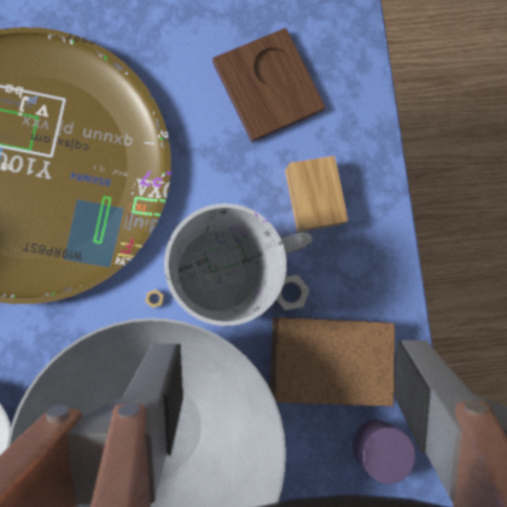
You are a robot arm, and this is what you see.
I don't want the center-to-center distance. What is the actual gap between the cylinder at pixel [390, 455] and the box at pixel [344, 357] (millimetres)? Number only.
16
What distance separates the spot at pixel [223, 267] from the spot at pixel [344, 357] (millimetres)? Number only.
117
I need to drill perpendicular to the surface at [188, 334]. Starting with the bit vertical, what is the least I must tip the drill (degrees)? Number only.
66
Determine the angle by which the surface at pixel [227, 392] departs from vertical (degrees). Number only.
36
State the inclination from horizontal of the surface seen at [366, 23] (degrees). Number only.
0
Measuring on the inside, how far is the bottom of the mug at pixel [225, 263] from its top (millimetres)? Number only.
90
